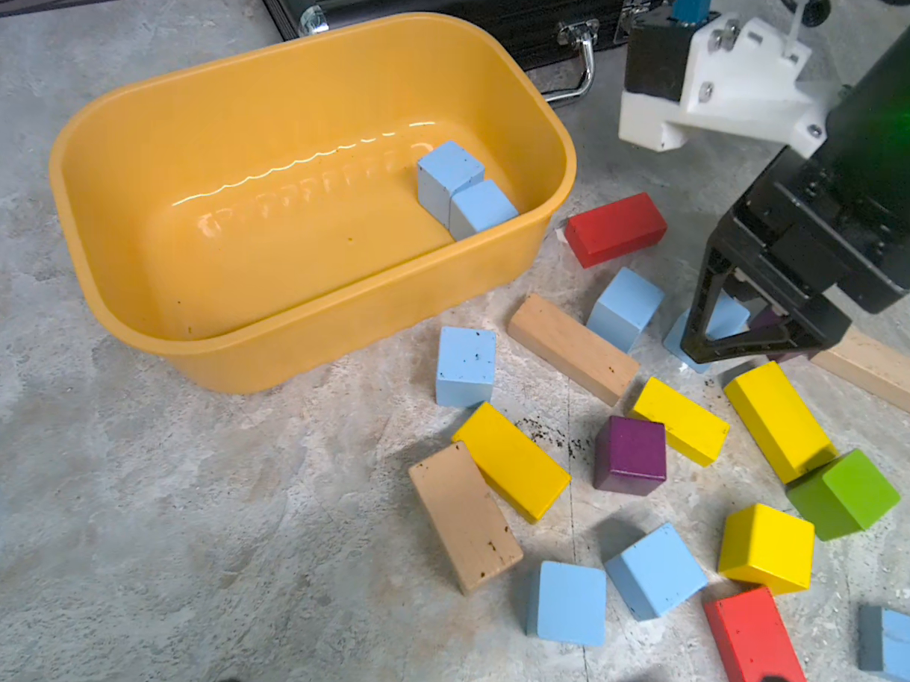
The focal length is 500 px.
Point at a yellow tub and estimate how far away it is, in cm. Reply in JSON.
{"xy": [290, 357], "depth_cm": 24.4}
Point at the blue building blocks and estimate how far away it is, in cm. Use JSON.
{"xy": [567, 603], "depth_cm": 21.7}
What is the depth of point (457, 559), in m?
0.220
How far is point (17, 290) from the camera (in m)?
0.284
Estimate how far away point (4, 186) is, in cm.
31.0
